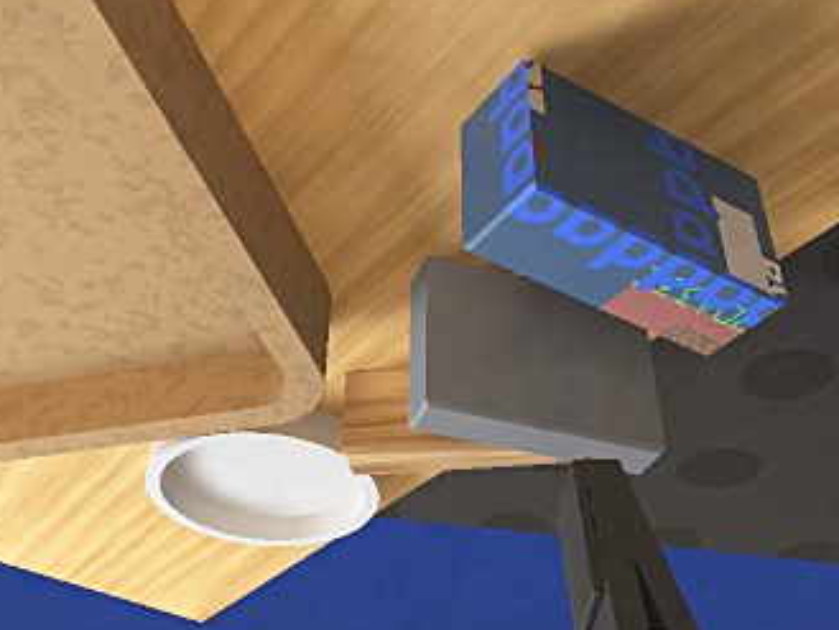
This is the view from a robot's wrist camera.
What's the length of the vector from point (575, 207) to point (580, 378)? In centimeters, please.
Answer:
6.0 centimeters
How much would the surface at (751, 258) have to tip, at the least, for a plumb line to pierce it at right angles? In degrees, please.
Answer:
90°
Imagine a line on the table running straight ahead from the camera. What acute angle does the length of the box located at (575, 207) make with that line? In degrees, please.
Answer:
57°
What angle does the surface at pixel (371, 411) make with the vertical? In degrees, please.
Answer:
0°
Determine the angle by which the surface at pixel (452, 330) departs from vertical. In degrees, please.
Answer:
0°
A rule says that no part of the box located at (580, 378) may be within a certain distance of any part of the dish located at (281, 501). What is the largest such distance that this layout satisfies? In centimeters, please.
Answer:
5.8 centimeters
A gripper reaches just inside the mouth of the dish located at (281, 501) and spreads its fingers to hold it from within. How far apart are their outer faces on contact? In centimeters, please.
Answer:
5.5 centimeters
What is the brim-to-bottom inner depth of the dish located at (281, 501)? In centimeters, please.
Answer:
0.7 centimeters
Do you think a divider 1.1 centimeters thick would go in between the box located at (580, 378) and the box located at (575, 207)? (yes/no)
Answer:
yes
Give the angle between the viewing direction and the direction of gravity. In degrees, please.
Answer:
53°
